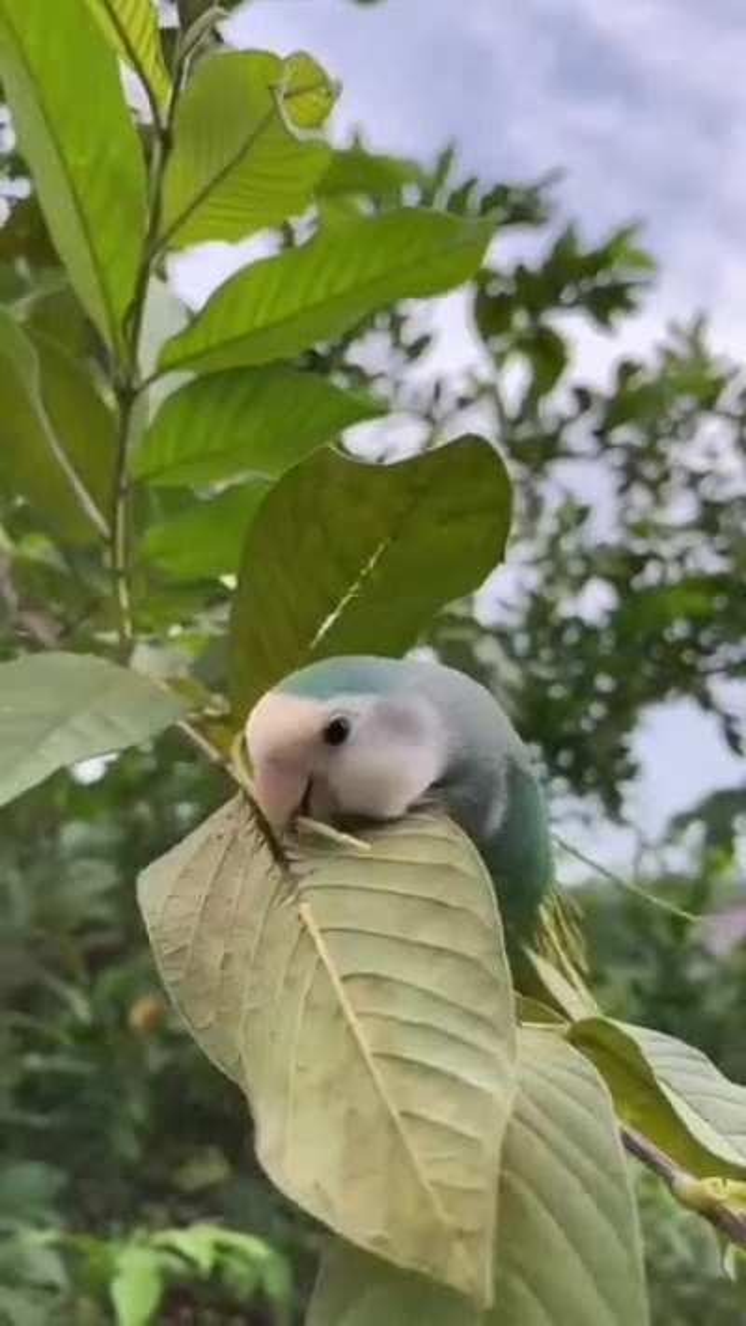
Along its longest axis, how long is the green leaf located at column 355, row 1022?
about 97 mm

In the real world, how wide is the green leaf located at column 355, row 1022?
about 51 mm

